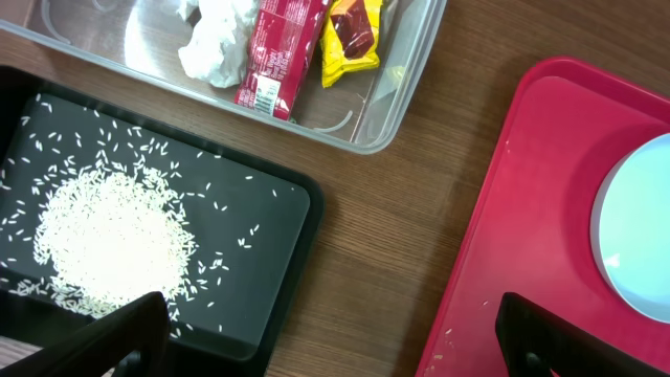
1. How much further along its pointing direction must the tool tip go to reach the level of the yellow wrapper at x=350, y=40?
21.8 centimeters
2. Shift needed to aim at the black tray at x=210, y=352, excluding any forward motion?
left: 10.8 centimeters and down: 18.4 centimeters
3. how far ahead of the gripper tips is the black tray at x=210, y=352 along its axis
13.0 centimeters
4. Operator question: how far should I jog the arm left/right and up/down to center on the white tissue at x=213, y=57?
left: 8.7 centimeters and up: 5.1 centimeters
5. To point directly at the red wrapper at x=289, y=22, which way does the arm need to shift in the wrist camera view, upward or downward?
up
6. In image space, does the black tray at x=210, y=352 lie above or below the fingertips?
below
